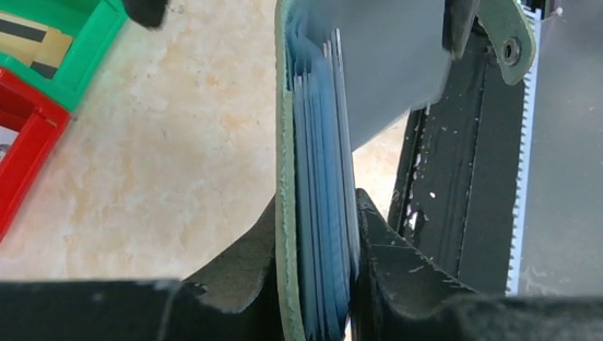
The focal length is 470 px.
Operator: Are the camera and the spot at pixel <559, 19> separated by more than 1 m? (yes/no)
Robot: No
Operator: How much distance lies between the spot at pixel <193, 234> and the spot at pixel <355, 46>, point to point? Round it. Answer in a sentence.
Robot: A straight line from the spot at pixel <193, 234> to the spot at pixel <355, 46> would be 0.33 m long.
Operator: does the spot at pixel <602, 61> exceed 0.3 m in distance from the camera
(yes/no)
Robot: Yes
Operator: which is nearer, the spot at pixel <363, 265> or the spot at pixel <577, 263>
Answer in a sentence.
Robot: The nearer to the camera, of the spot at pixel <363, 265> and the spot at pixel <577, 263>, is the spot at pixel <363, 265>.
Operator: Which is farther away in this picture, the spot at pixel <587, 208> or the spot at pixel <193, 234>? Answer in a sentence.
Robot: Of the pair the spot at pixel <587, 208> and the spot at pixel <193, 234>, the one farther out is the spot at pixel <587, 208>.
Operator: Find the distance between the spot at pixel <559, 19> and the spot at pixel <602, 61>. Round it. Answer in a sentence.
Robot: The segment joining the spot at pixel <559, 19> and the spot at pixel <602, 61> has a length of 0.08 m.
